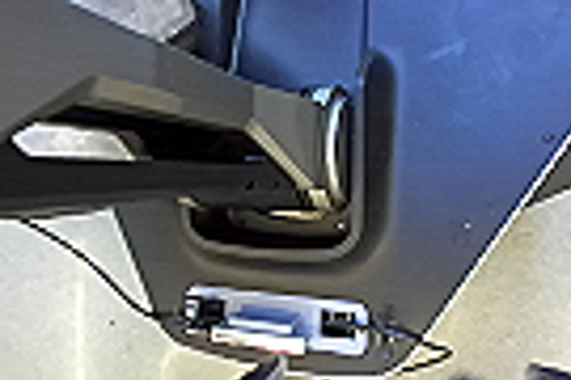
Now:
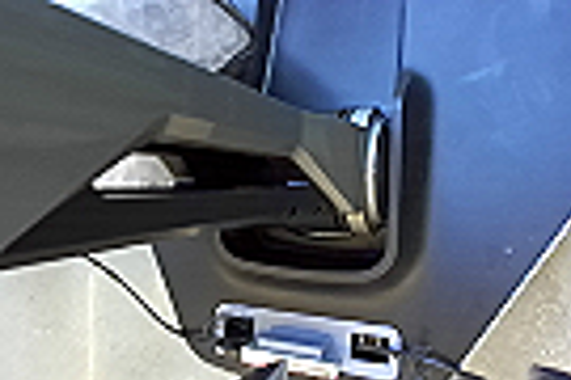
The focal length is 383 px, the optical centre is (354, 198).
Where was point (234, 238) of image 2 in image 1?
[204, 221]
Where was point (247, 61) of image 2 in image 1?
[212, 41]
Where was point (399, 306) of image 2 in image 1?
[365, 282]
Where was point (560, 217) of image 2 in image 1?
[518, 191]
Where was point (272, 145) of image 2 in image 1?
[221, 116]
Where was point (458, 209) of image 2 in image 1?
[421, 185]
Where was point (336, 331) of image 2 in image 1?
[305, 309]
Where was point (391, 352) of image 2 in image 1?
[357, 327]
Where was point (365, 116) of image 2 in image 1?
[327, 94]
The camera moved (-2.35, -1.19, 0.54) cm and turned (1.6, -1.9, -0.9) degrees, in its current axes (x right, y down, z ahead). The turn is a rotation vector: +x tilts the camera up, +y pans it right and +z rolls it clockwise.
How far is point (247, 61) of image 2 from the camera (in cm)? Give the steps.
Same point in image 1: (212, 41)
Lens distortion: small
With the camera's turn undone = (212, 41) rotated by (-1.6, 1.9, 0.9) degrees = (230, 53)
Parallax in x = 230 - 247 = -17 px
Pixels from centre = 230 - 354 = -124 px
Depth = (focal length * move right - pixels from centre * move ahead) / parallax = (383 * (-2.35) - (-124) * 0.54) / (-17) = (-900.05 - (-66.96)) / (-17) = -833.09 / (-17) = 49.0 cm
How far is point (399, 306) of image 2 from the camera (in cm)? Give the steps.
Same point in image 1: (365, 282)
Lens distortion: small
With the camera's turn undone = (365, 282) rotated by (-1.6, 1.9, 0.9) degrees = (376, 294)
Parallax in x = 376 - 399 = -23 px
Pixels from centre = 376 - 354 = 22 px
Depth = (focal length * move right - pixels from centre * move ahead) / parallax = (383 * (-2.35) - 22 * 0.54) / (-23) = (-900.05 - 11.88) / (-23) = -911.93 / (-23) = 39.6 cm
